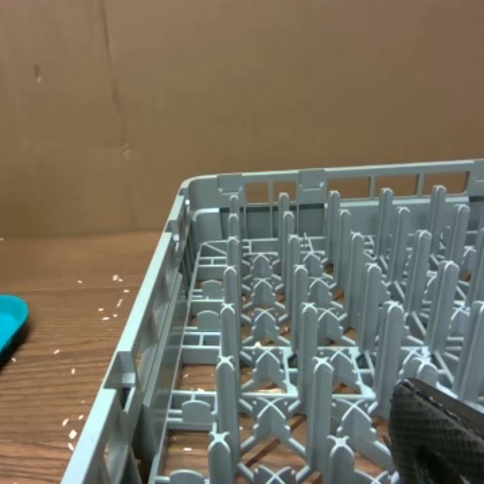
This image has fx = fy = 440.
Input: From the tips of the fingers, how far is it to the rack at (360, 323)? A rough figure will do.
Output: 29 cm
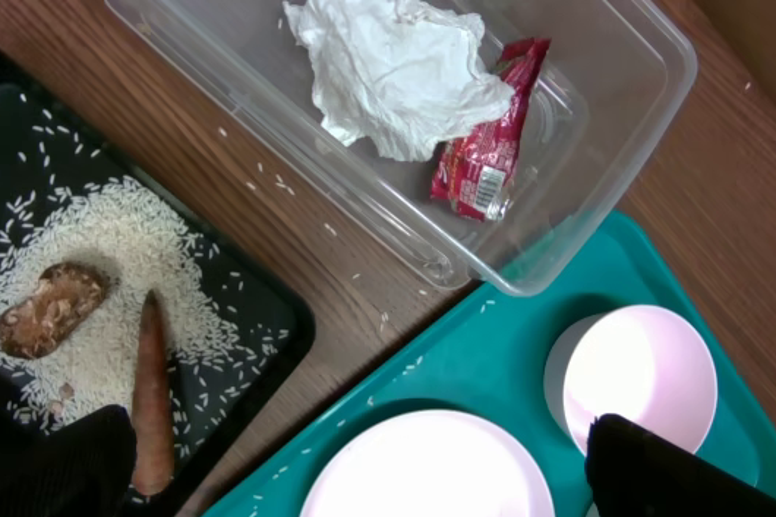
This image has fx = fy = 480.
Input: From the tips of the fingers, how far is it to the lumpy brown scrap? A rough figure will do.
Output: 26 cm
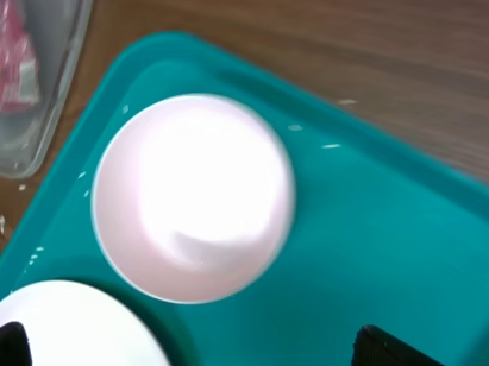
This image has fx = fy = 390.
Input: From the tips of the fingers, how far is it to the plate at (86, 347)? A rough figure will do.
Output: 21 cm
